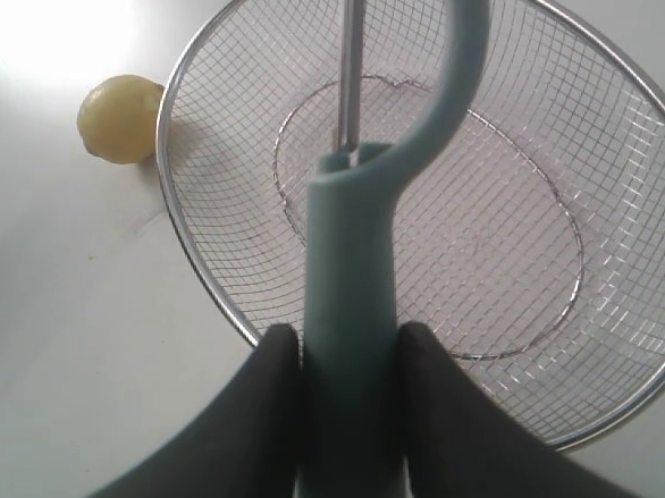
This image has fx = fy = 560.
Input: Compute the depth of the spot at [353, 233] in camera coordinates. In metres, please.
Output: 0.108 m
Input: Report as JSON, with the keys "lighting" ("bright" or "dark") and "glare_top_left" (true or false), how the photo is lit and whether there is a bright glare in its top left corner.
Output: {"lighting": "bright", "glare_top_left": true}
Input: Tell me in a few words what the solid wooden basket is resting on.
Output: It's wire mesh, on a pale surface.
Input: i need the depth for the spot at [236, 462]
In metres, please.
Output: 0.069 m
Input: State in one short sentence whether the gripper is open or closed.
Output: The gripper looks closed around the teal-green object.
Input: Could you estimate how far the small round yellow lemon at [119, 118] is from the camera (metres)?
Output: 0.386 m
